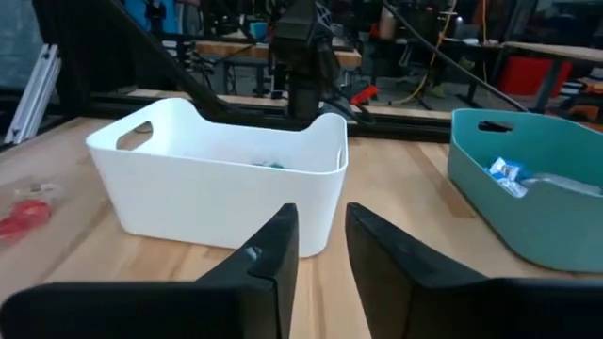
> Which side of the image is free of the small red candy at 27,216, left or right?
right
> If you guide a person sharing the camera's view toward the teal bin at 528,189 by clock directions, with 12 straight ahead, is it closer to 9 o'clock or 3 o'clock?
3 o'clock
